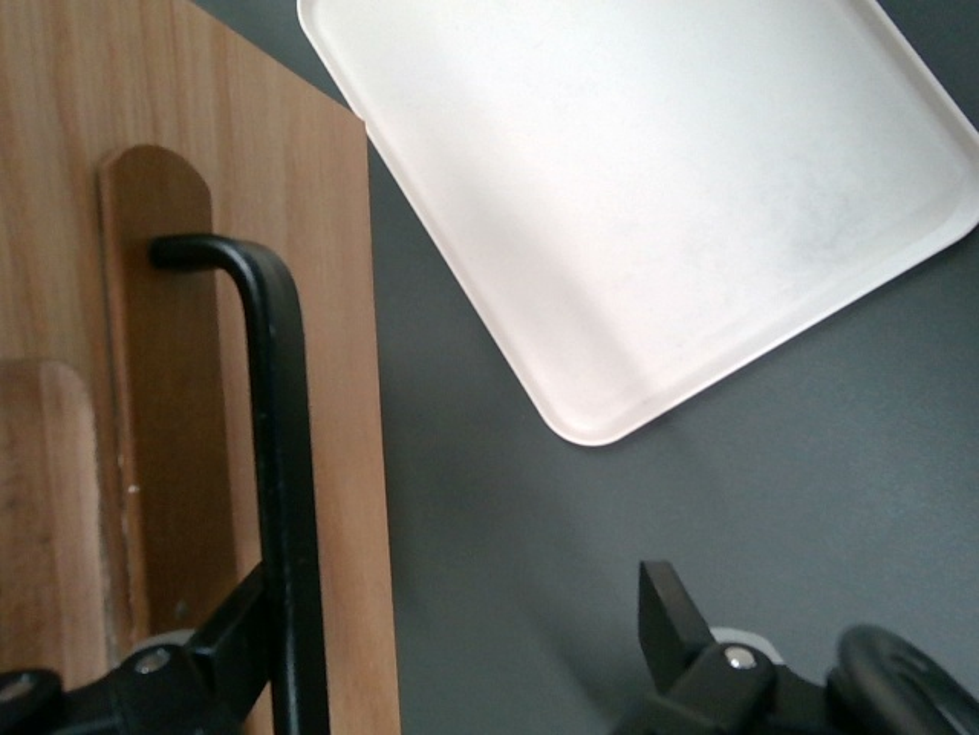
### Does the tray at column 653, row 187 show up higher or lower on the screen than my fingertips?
higher

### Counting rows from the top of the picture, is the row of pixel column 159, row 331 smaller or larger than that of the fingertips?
smaller

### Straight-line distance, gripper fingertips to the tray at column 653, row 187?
10.9 inches

